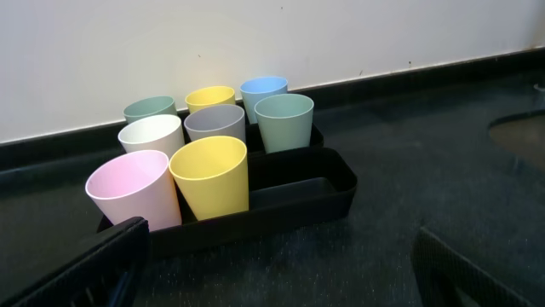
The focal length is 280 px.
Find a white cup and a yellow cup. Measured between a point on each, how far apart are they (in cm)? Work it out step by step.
White cup: at (137, 136), depth ~ 37.9 cm
Yellow cup: at (209, 162), depth ~ 32.4 cm
Offset in the image plane ~ 11.6 cm
Depth offset = 37.9 - 32.4 = 5.5 cm
Distance = sqrt(offset in the image plane**2 + depth offset**2) = sqrt(11.6**2 + 5.5**2) = 12.8 cm
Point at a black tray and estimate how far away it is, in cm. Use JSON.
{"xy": [303, 180], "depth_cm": 36.6}
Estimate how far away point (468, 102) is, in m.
0.508
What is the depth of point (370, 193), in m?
0.333
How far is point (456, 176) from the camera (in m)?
0.336
